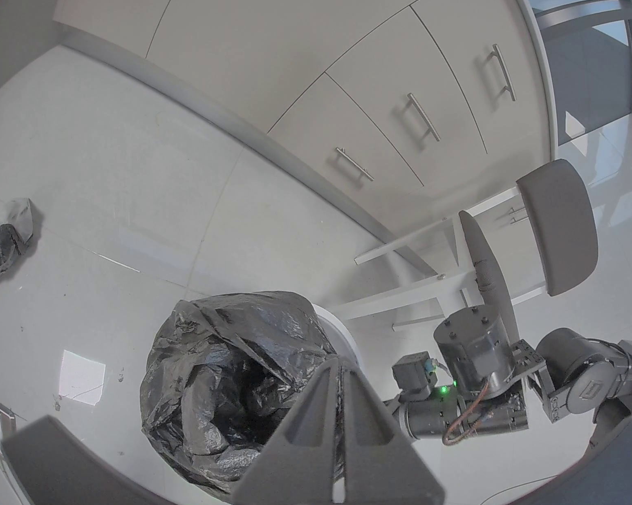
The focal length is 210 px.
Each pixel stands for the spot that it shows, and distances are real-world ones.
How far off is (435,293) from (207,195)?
508 millimetres

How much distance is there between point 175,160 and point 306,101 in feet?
1.09

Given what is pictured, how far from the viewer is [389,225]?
0.81 meters

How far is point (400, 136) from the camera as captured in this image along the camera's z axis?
1.570 feet

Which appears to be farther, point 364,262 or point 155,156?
point 364,262

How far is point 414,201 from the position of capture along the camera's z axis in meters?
0.68

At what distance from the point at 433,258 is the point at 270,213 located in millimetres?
871

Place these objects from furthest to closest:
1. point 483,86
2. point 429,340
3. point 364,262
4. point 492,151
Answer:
point 429,340
point 364,262
point 492,151
point 483,86

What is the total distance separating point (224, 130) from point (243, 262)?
39.9 cm

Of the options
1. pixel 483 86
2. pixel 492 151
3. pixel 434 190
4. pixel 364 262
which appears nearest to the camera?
pixel 483 86

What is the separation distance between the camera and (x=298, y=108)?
0.44 m

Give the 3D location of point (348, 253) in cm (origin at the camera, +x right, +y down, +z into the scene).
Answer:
(11.7, 0.3, 77.1)

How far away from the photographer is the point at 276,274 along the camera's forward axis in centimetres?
52.9

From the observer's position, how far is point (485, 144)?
1.437 feet

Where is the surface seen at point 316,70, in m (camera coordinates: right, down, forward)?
(-0.008, -0.381, 0.360)

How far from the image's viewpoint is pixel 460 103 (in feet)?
1.20

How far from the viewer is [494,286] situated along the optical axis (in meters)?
0.22

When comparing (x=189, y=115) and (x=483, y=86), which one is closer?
(x=483, y=86)

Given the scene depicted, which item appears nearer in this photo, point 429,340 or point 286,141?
point 286,141

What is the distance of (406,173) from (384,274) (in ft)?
1.56

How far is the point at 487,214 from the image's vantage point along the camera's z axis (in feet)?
2.20

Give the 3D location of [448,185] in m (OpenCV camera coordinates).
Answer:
(0.426, -0.222, 0.590)

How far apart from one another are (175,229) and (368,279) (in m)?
0.66
